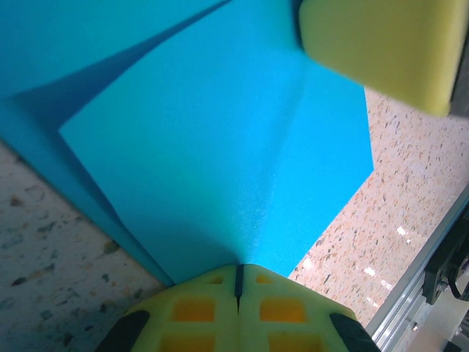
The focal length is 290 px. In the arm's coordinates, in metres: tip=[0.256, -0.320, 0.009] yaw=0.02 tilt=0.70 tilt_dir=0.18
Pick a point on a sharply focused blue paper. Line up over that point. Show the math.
Sharply focused blue paper: pixel (225, 148)
Going straight down, the gripper lands at: (235, 278)
Error right in the image ~ -0.003 m
Error up in the image ~ 0.045 m
Image right, in the arm's axes = (cos(yaw), sin(yaw)) = (cos(0.02), sin(0.02)) = (1.000, 0.020)
Image up, in the arm's axes = (-sin(yaw), cos(yaw)) = (-0.020, 1.000)
Move = error right * image right + error up * image up = -0.003 * (1.000, 0.020) + 0.045 * (-0.020, 1.000) = (-0.004, 0.045) m
New position = tip + move = (0.256, -0.320) + (-0.004, 0.045) = (0.252, -0.275) m
Length of the move = sqrt((-0.004)**2 + 0.045**2) = 0.045 m
Lined up before the move (within 0.02 m)? 0.045 >= 0.02, so no
